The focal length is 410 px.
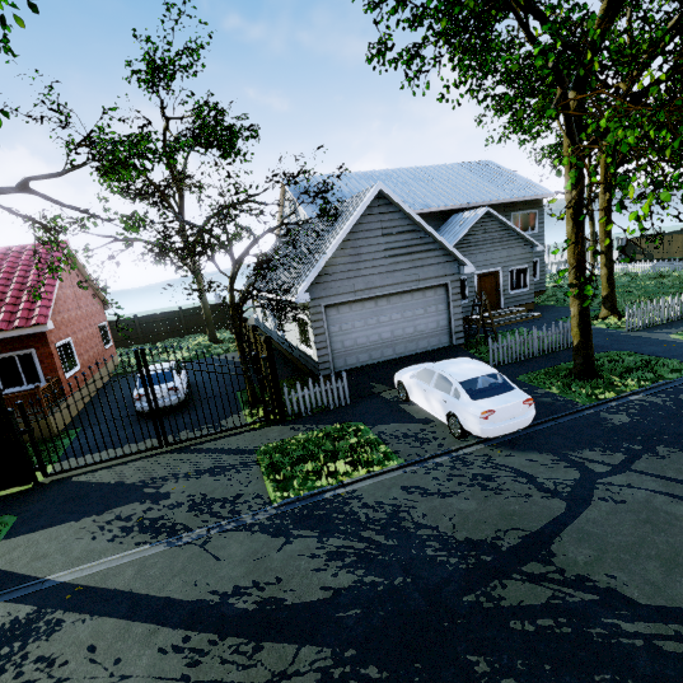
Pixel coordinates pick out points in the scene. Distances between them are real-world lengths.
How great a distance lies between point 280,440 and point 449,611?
20.9 ft

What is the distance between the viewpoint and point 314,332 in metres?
14.1

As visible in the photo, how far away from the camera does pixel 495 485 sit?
7.79 metres

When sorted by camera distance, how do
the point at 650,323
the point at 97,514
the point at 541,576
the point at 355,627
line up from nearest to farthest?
the point at 355,627, the point at 541,576, the point at 97,514, the point at 650,323

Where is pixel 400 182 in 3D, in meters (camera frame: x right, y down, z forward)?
(3.63, -9.88, 25.92)

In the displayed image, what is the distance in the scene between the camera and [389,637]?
4925 mm

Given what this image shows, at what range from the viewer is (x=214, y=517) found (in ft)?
26.4

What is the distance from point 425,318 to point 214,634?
12.4 meters

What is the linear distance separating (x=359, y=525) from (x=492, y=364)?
9320 millimetres

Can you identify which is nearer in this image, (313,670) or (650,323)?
(313,670)

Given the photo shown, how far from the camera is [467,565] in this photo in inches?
233

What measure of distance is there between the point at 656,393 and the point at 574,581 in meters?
7.81

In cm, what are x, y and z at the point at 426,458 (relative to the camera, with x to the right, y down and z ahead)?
(193, 266, 914)

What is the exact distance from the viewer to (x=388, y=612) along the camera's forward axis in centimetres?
529

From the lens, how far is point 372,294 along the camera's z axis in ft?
48.0

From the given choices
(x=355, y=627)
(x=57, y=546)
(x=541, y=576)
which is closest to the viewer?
(x=355, y=627)

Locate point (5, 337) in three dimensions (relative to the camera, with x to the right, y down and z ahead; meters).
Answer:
(-11.91, -0.12, 14.31)

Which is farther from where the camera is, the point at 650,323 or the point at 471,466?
the point at 650,323

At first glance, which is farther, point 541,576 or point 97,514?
point 97,514

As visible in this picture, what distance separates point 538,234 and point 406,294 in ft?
52.3

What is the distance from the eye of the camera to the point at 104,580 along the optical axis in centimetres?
667

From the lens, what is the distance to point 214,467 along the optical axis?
9.95m

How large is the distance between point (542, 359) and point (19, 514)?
15896 mm
